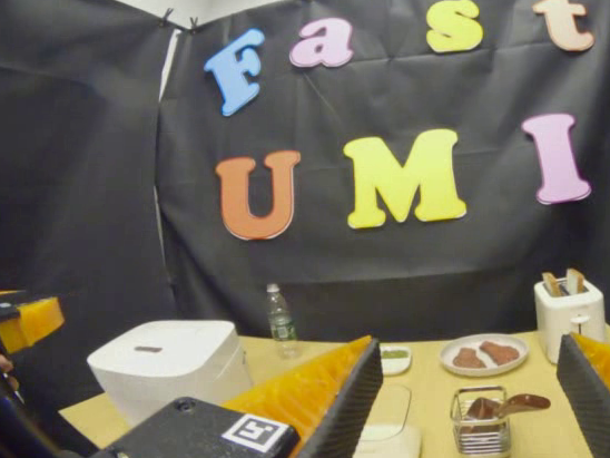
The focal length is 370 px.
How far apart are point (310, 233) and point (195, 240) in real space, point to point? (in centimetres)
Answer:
Just about 45.2 centimetres.
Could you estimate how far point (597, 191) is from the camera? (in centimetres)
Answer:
76.5 centimetres from the camera.
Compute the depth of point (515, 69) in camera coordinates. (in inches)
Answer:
34.0 inches or so.
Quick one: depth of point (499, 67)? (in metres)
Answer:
Roughly 0.896 metres.
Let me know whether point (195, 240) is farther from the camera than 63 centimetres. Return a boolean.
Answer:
true
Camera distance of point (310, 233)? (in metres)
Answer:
Roughly 1.147 metres.
